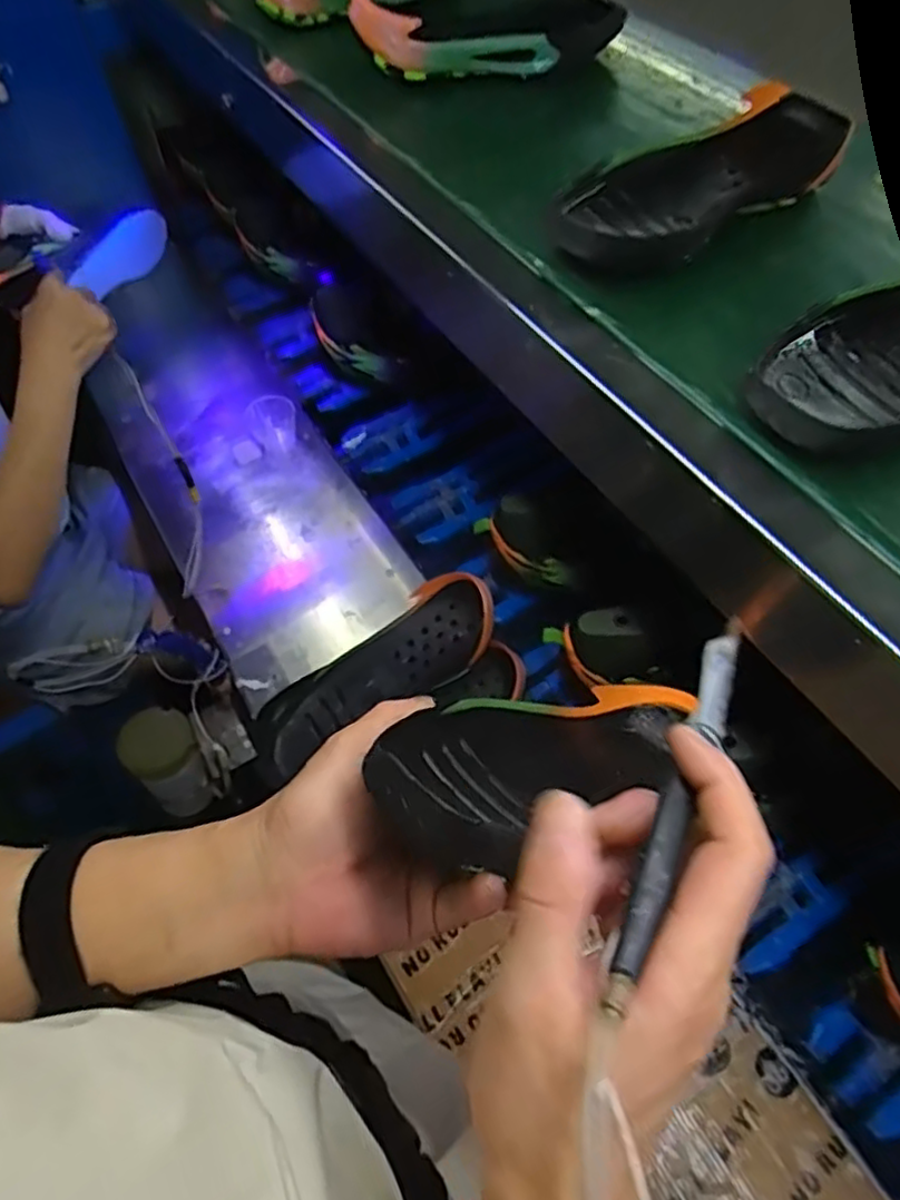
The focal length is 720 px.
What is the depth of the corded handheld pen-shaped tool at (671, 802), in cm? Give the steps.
Edges: (735, 624), (616, 1018)
Physical span across the line of sight ≈ 14.5 cm
Apparent span = √((735 - 616)² + (1018 - 624)²) = 412 px
Depth = focal length · physical span / apparent span = 720 · 14.5 / 412 = 25.3 cm
